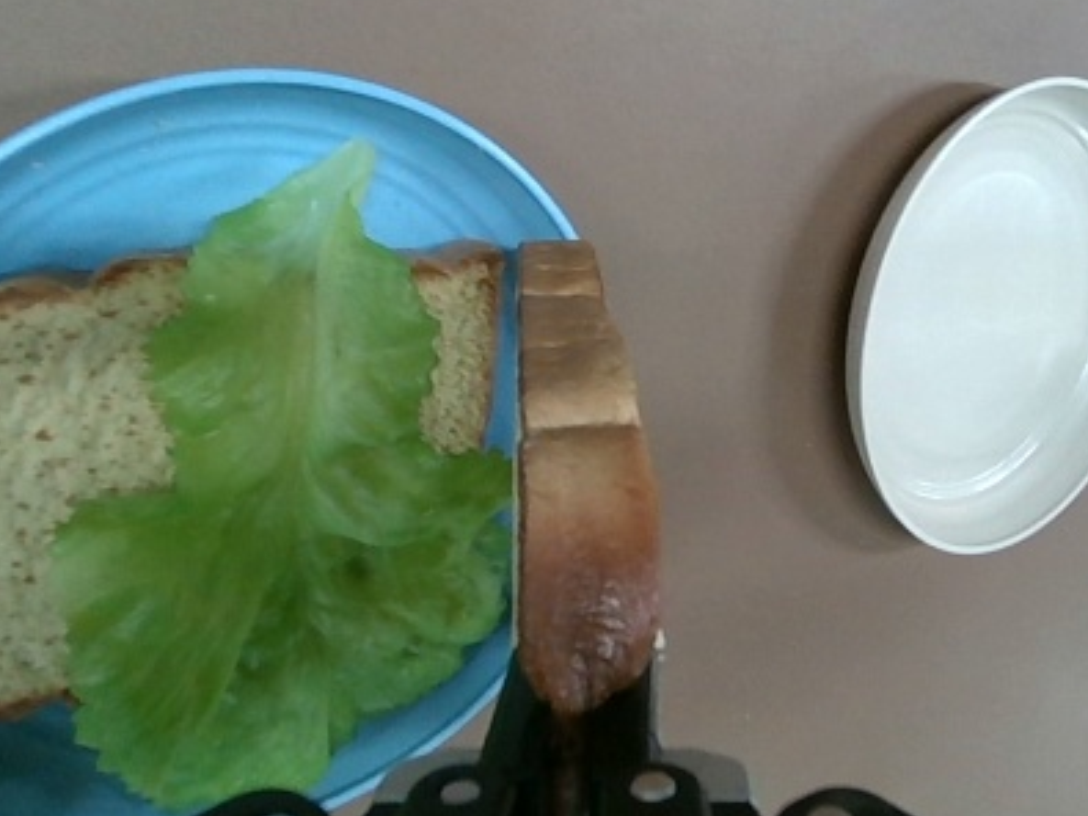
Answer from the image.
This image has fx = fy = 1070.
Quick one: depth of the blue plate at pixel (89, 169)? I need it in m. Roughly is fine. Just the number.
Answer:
0.24
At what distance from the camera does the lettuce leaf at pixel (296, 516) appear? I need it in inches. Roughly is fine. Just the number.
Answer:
10
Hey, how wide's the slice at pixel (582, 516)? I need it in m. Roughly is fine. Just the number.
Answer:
0.02
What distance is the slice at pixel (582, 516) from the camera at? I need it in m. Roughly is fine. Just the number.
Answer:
0.14
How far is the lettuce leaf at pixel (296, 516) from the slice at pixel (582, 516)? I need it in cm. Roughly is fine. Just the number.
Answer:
15
